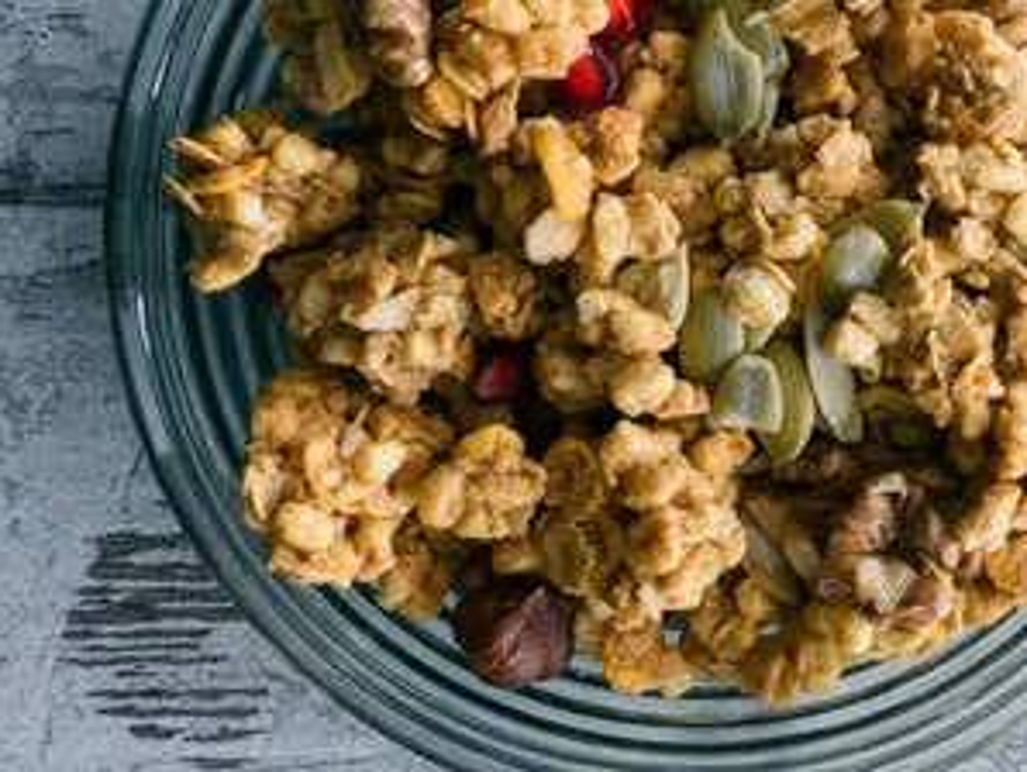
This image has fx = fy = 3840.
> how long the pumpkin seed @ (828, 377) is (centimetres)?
Approximately 1.6cm
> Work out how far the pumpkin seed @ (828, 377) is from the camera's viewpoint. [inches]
Approximately 16.6in
